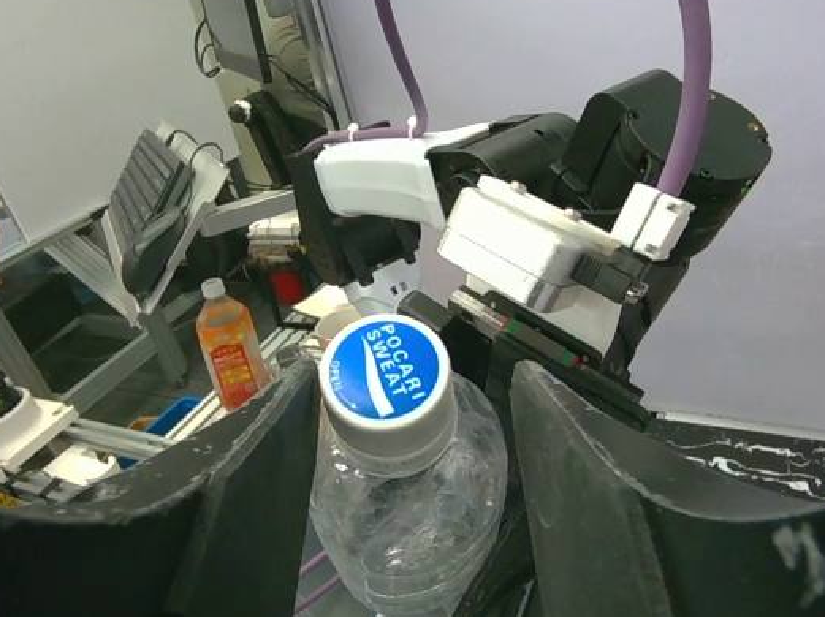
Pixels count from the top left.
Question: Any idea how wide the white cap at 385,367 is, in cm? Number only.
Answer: 2.7

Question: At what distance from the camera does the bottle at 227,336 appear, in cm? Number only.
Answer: 88.1

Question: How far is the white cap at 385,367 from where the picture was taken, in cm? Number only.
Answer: 13.8

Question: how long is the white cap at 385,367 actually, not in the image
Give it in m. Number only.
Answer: 0.039

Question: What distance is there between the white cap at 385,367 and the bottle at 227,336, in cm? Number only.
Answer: 79.0

